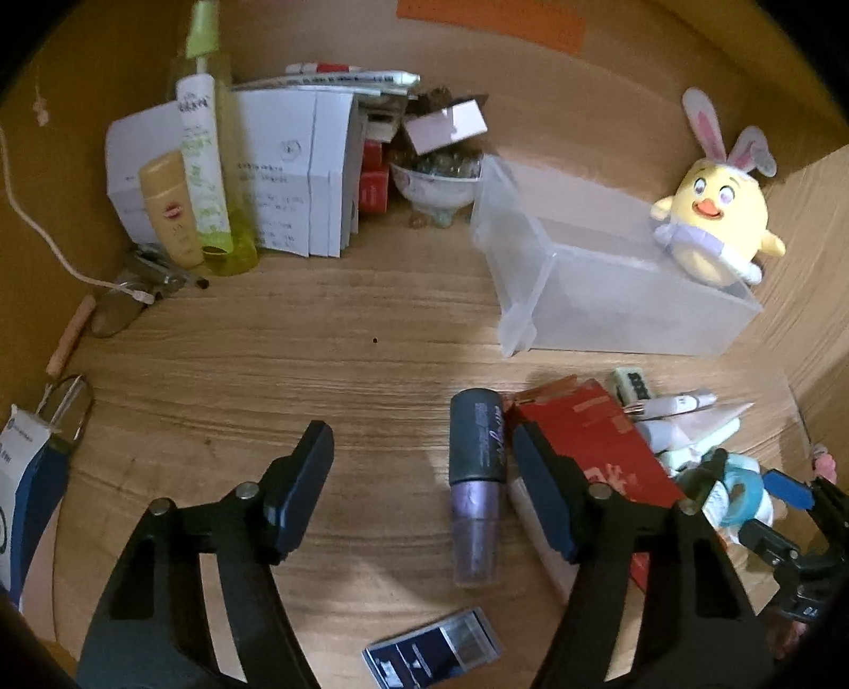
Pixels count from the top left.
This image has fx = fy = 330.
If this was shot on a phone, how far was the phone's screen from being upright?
48 degrees
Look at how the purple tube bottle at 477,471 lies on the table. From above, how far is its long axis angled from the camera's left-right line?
89 degrees
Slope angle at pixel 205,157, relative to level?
90 degrees
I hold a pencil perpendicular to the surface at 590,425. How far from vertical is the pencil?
4 degrees
